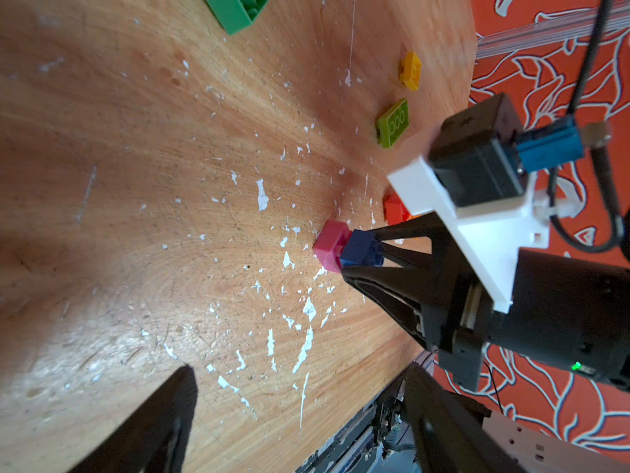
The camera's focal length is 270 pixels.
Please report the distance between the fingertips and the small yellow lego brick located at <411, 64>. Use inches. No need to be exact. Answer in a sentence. Right now, the small yellow lego brick located at <411, 64> is 14 in from the gripper tips.
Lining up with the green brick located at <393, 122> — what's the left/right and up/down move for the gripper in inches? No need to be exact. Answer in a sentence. Lining up the fingers on the green brick located at <393, 122> means moving them 4 in right and 2 in up.
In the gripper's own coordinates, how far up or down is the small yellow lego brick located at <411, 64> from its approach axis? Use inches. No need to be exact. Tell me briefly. It's 4 in up.
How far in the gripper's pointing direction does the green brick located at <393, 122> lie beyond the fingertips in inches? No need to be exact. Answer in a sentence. Projected onto the approach axis, the distance from the fingertips to the green brick located at <393, 122> comes to 10 in.
